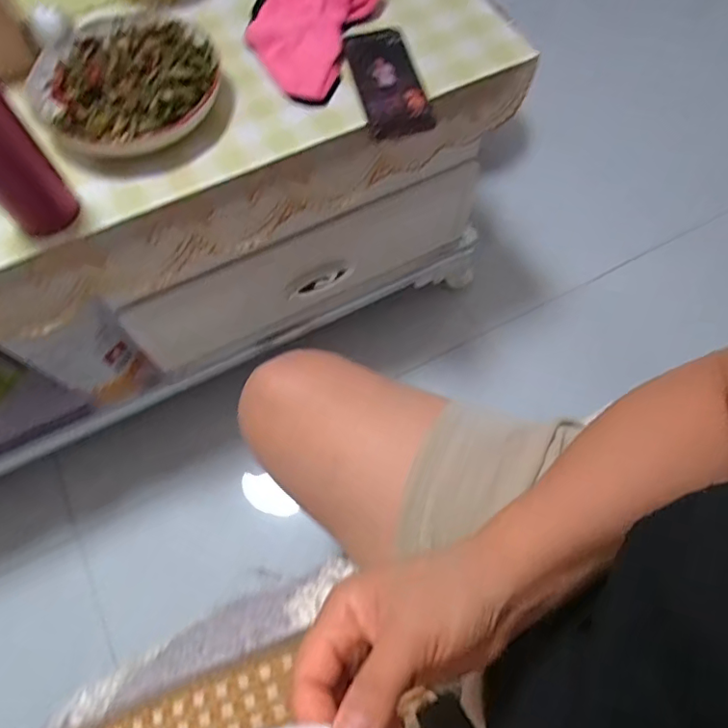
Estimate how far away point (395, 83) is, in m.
0.629
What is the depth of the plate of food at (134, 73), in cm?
61.8
